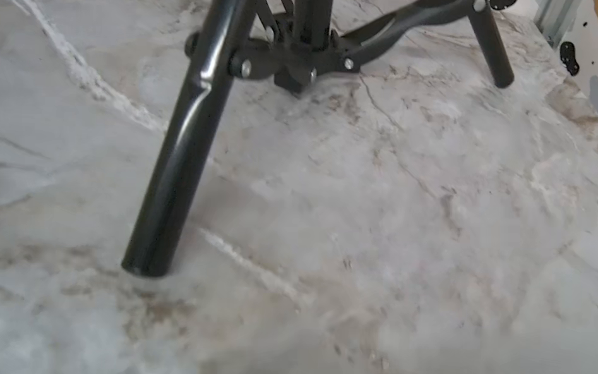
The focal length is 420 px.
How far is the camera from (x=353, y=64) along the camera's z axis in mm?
270

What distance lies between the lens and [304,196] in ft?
0.713

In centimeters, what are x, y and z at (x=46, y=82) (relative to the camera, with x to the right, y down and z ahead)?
(-12.1, -4.9, 25.7)

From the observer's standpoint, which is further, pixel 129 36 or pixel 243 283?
pixel 129 36

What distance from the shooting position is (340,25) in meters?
0.339

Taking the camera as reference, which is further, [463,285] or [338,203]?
[338,203]

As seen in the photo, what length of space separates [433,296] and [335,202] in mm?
66

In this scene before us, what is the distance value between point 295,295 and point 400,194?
0.259ft

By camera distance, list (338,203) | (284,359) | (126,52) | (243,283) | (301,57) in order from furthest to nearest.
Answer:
(126,52)
(301,57)
(338,203)
(243,283)
(284,359)

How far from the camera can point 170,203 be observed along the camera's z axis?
175mm

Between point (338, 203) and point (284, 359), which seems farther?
point (338, 203)

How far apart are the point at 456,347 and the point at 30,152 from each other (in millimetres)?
202

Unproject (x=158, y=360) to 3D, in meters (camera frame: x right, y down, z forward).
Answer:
(-0.046, 0.056, 0.163)

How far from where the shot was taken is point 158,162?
176 millimetres

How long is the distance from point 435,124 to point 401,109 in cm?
2.4

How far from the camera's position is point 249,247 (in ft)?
0.642

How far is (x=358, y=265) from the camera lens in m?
0.192

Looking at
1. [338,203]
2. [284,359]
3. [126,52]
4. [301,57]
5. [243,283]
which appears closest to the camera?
[284,359]

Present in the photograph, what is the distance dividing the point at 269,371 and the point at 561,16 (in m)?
0.463

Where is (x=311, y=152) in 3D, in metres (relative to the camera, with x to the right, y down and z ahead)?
(0.009, -0.018, 0.239)

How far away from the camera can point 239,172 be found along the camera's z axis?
0.739ft

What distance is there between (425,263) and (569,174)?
0.134 m

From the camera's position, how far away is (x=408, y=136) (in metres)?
0.256
